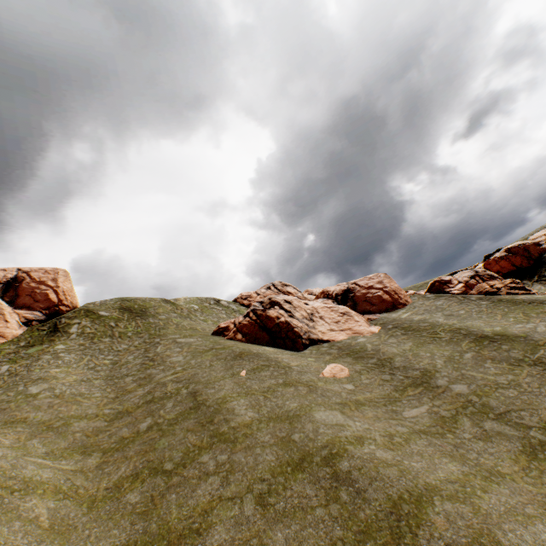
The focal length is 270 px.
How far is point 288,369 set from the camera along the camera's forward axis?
21406mm

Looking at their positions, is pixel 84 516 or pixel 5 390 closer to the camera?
pixel 84 516

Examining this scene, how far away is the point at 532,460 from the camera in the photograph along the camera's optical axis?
11.4m

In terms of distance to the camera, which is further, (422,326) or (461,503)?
(422,326)

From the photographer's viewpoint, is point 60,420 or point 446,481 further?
point 60,420

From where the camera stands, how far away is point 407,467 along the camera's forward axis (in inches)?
437

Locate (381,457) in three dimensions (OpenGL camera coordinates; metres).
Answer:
(4.62, -7.84, -11.59)

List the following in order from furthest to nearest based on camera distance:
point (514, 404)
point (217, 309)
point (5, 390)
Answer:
point (217, 309) → point (5, 390) → point (514, 404)

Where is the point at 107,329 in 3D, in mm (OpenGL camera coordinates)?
(-20457, -6994, -33656)

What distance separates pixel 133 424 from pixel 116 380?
8.48m

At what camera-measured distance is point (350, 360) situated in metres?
22.9

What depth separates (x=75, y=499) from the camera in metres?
11.4

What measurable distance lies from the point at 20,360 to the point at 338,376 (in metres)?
30.2

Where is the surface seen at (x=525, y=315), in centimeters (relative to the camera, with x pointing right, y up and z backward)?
(2195, -366, -2369)

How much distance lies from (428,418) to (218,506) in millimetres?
11480

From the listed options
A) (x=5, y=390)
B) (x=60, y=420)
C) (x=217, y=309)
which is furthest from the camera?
(x=217, y=309)

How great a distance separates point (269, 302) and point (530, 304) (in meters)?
25.9

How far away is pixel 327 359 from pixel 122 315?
29057 mm

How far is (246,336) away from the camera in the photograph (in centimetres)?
3012

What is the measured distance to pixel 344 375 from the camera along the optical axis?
67.6ft

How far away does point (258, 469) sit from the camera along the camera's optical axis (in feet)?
38.4

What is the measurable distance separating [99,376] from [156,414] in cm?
1045

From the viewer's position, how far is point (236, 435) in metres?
13.8
